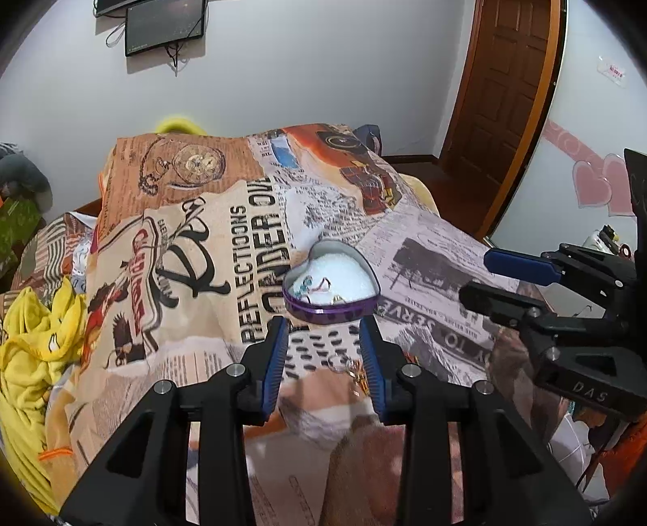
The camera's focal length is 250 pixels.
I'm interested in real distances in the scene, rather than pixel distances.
(1) Based on this photo, what's the distance between the spot at x=486, y=336 and the spot at x=448, y=315? Reply in plain English.
Solution: Taking depth into account, the spot at x=486, y=336 and the spot at x=448, y=315 are 5.4 cm apart.
(2) What distance separates the spot at x=448, y=315 from the camera? Reply in plain English.
Solution: The spot at x=448, y=315 lies at roughly 25.3 cm from the camera.
(3) How far is the spot at x=486, y=336 from me, looking through this camera? Reply in plain English.
Solution: In camera coordinates, the spot at x=486, y=336 has a depth of 23.0 cm.
(4) Checking: how far is the spot at x=312, y=154 from my camera right now? Reply in plain English.
Solution: Measured from the camera, the spot at x=312, y=154 is 62.5 cm away.
(5) Estimate, in the real 3D scene, the distance from the spot at x=501, y=320 to the spot at x=312, y=154. Reply in plain English.
Solution: The spot at x=312, y=154 lies at a distance from the spot at x=501, y=320 of about 62.4 cm.
(6) how much farther is the spot at x=183, y=77 compared to the spot at x=154, y=243
Reply in plain English.
Solution: Depth-wise, the spot at x=183, y=77 exceeds the spot at x=154, y=243 by 49.3 cm.
